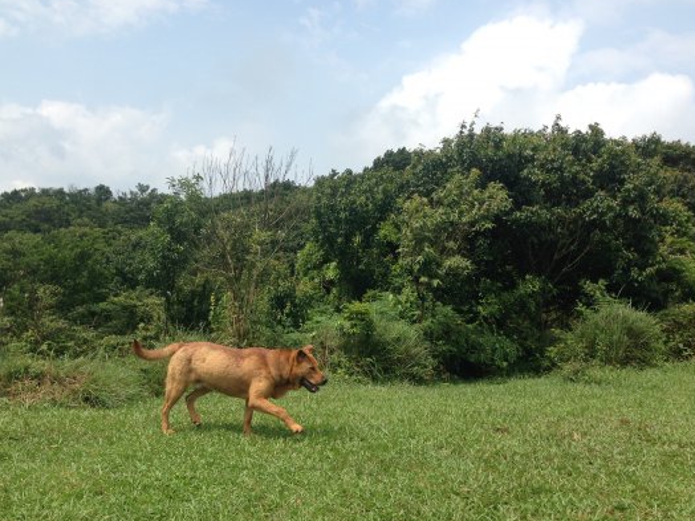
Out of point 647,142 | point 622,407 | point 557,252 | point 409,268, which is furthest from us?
point 647,142

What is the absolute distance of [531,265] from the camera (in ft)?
65.3

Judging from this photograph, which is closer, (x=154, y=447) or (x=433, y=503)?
(x=433, y=503)

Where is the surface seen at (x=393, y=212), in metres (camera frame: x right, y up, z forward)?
(1.42, 1.48, 19.74)

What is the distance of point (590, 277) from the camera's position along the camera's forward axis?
19904 millimetres

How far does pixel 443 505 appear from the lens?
5.37 m

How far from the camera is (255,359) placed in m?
7.96

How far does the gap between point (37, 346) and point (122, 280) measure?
6770mm

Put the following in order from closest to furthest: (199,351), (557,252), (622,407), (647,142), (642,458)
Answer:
(642,458) → (199,351) → (622,407) → (557,252) → (647,142)

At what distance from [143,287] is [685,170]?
27.6 meters

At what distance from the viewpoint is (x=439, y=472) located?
622cm

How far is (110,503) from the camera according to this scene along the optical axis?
17.8ft

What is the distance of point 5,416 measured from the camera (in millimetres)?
8994

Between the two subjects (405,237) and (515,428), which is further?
(405,237)

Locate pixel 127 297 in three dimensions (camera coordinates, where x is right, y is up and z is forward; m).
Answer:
(-5.70, -0.97, 16.62)

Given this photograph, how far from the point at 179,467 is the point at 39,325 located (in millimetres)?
10334

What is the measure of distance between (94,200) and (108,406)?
130ft

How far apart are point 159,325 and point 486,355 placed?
8.36 metres

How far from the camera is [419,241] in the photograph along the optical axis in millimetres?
16497

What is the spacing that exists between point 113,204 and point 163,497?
4063cm

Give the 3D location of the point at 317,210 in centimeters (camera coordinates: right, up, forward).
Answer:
(-92, 156, 1973)

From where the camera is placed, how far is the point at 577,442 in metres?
7.39

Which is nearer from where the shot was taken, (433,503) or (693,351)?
(433,503)
